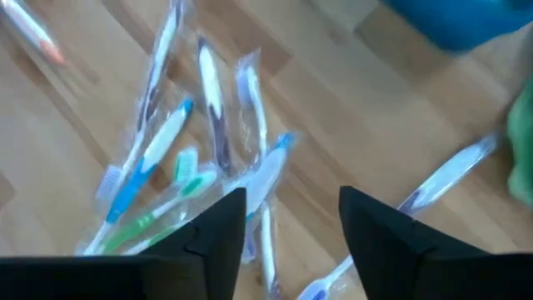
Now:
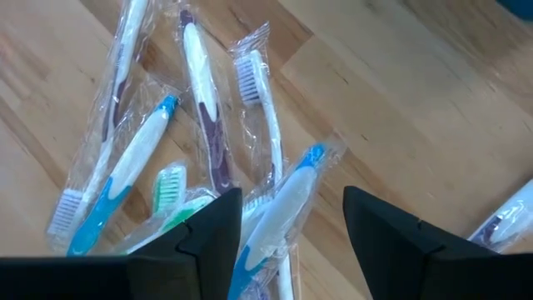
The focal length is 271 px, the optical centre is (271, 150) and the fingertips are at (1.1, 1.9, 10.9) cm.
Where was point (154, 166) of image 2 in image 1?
[174, 149]
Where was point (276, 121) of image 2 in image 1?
[263, 120]
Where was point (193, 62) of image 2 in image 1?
[206, 75]
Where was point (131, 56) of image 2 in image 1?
[161, 69]
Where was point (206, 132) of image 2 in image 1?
[213, 126]
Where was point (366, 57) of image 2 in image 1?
[331, 74]
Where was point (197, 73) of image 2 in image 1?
[209, 83]
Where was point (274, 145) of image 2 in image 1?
[261, 137]
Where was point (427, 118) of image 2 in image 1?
[373, 118]
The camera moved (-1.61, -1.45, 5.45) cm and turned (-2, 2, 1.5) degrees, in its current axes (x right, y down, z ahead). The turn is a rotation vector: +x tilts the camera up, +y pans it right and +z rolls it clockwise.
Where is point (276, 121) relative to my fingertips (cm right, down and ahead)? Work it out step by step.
In image 1: (263, 120)
Lens distortion: small
Without the rotation = (263, 120) rotated by (2, -2, -1.5) degrees = (253, 111)
Disparity in x = 253 - 276 = -23 px
Pixels from centre = 253 - 271 = -18 px
Depth = (focal length · move right - pixels from centre · move ahead) / disparity = (271 · (-1.61) - (-18) · 5.45) / (-23) = (-436.31 - (-98.1)) / (-23) = -338.21 / (-23) = 14.7 cm
Right of the camera = (x - centre x) · depth / focal length = (276 - 271) · 14.7 / 271 = 0.3 cm
Down from the camera = (y - centre y) · depth / focal length = (121 - 150) · 14.7 / 271 = -1.6 cm
Offset = (right, down, depth) - fingertips = (0.3, -1.6, 14.7) - (1.1, 1.9, 10.9) = (-0.8, -3.5, 3.8) cm
Would closing now pinch that exact spot? no
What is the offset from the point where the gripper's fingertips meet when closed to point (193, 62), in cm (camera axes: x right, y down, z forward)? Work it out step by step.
In image 1: (206, 75)
Lens distortion: small
Without the rotation = (206, 75) rotated by (2, -2, -1.5) degrees = (193, 66)
Disparity in y = 66 - 62 = 4 px, too small to triangulate
Depth ≈ 15.3 cm
Right of the camera = (x - centre x) · depth / focal length = (193 - 271) · 15.3 / 271 = -4.4 cm
Down from the camera = (y - centre y) · depth / focal length = (62 - 150) · 15.3 / 271 = -5.0 cm
Offset = (right, down, depth) - fingertips = (-4.4, -5.0, 15.3) - (1.1, 1.9, 10.9) = (-5.5, -6.9, 4.4) cm
Would closing now pinch that exact spot? no
